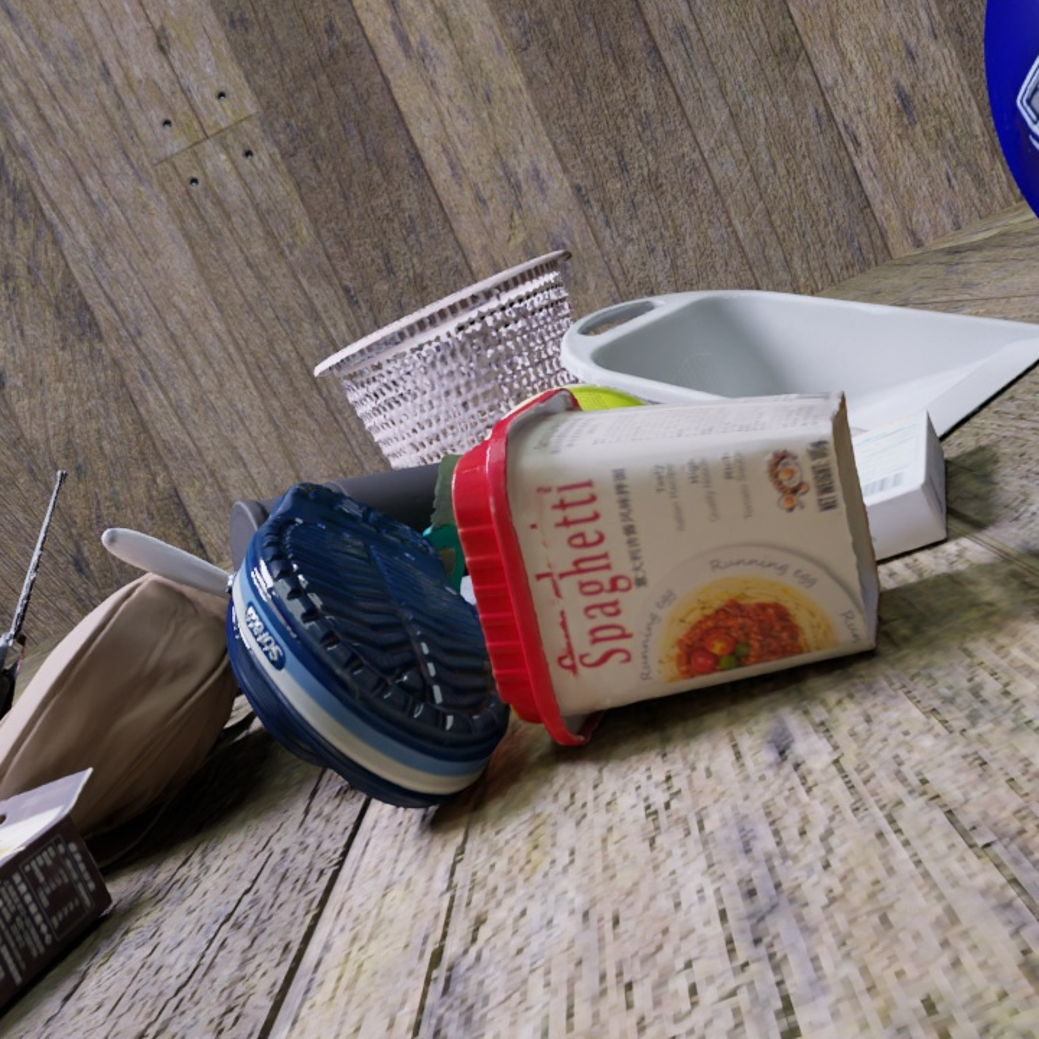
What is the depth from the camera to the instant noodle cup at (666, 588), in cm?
46.3
